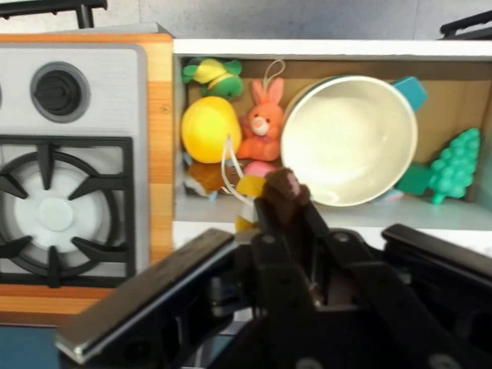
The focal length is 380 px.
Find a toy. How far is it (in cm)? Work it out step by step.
Position in the image: (263, 124)
Endpoints: (257, 159), (265, 90)
Apparent size = √((265 - 257)² + (159 - 90)²) = 69 px
True size ≈ 7.4 cm
Distance = focal length × true size / apparent size = 380 × 7.4 / 69 = 40.8 cm
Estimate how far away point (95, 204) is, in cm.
32.1
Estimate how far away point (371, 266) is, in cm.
10.3
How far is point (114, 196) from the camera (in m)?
0.32
